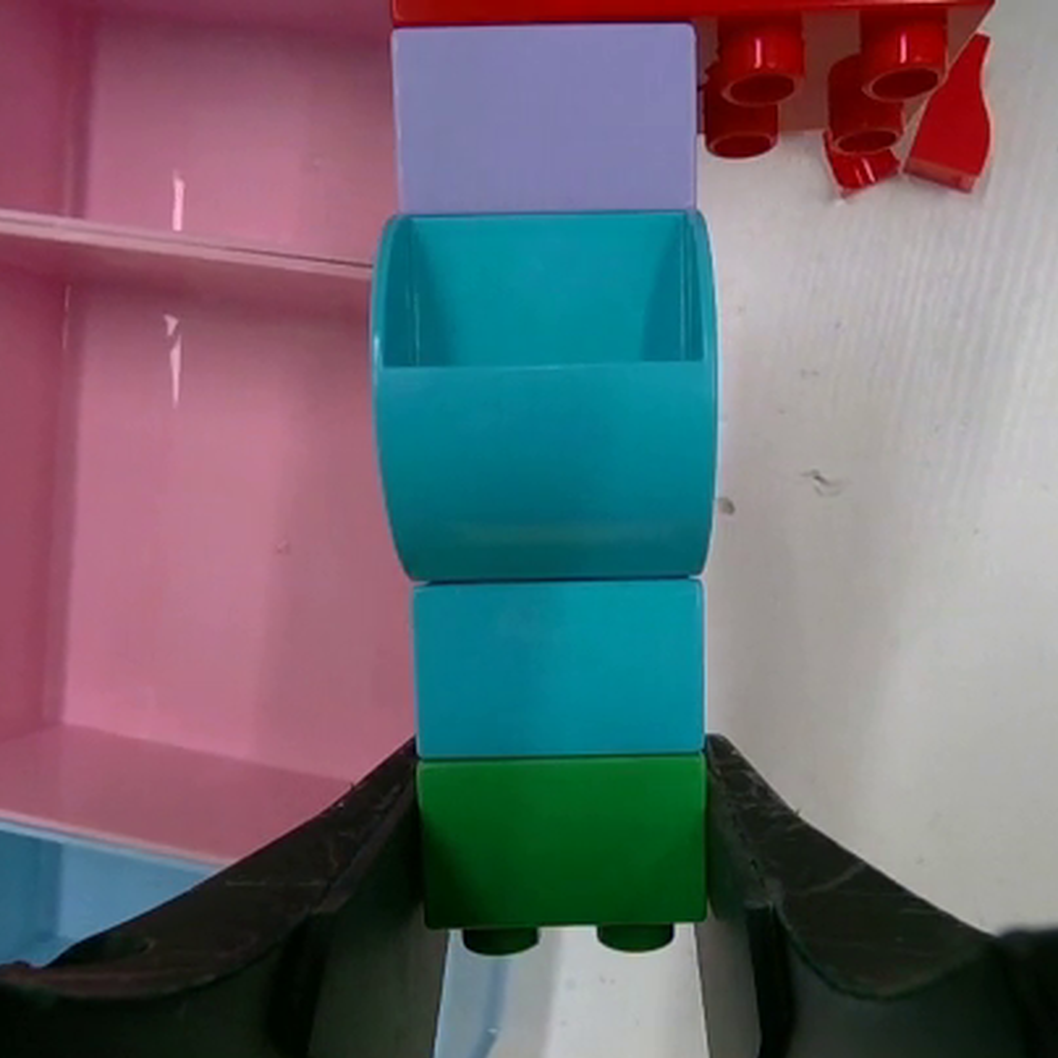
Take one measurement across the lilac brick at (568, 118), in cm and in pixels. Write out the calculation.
Real size ≈ 3.1 cm
Edge pixels: (400, 122), (696, 116)
Size in pixels = √((696 − 400)² + (122 − 116)²) = 296 px
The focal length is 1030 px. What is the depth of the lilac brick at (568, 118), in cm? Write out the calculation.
Distance from the camera = focal length × real size / size in pixels = 1030 × 3.1 / 296 = 10.8 cm
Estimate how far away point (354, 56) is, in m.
0.288
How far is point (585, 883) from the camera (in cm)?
11.5
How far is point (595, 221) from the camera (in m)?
0.107
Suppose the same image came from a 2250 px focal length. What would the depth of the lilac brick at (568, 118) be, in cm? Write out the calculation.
Distance from the camera = focal length × real size / size in pixels = 2250 × 3.1 / 296 = 23.6 cm
